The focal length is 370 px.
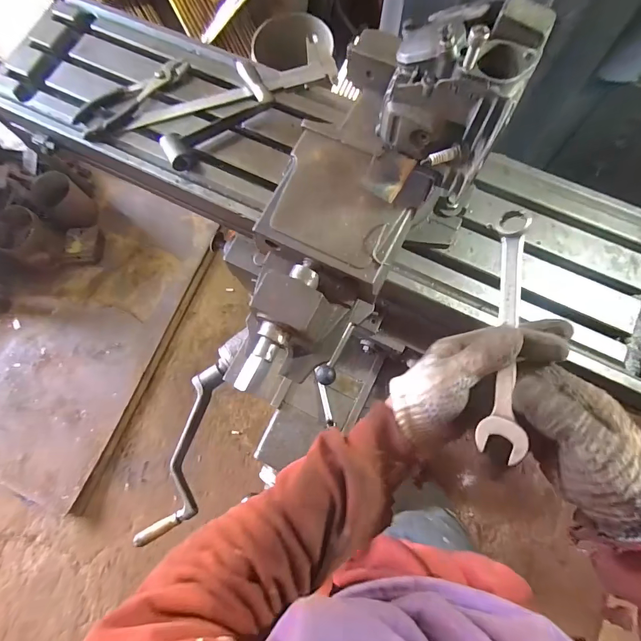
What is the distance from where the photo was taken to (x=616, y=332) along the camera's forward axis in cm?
47.4

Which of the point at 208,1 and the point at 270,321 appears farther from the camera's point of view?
the point at 208,1

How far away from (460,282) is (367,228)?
19.7 cm

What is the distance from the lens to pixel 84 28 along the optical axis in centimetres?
60.6

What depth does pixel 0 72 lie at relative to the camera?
0.582 m

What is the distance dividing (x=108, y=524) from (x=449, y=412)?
4.347 feet

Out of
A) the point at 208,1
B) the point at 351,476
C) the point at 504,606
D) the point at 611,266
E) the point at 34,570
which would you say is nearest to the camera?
the point at 504,606

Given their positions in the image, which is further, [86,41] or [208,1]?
[208,1]

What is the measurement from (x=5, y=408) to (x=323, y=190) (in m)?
1.446

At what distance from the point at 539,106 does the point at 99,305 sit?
4.709ft

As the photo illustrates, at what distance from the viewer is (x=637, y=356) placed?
1.595 feet

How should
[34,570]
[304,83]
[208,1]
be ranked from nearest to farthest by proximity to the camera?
1. [304,83]
2. [34,570]
3. [208,1]

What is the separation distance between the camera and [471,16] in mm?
285

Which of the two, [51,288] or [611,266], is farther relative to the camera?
[51,288]

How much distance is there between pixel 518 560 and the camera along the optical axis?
1124mm

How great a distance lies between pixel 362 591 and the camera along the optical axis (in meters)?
0.287

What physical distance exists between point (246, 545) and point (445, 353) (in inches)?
9.30

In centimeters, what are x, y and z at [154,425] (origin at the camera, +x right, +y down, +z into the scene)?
(-59.2, 37.4, 131.2)

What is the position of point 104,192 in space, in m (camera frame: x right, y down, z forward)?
(-0.846, -0.499, 1.437)

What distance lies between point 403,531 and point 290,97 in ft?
2.244

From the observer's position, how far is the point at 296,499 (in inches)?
12.30

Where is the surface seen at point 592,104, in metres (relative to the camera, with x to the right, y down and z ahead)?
(0.452, -0.359, 0.612)

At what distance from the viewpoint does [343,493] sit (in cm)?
31.5
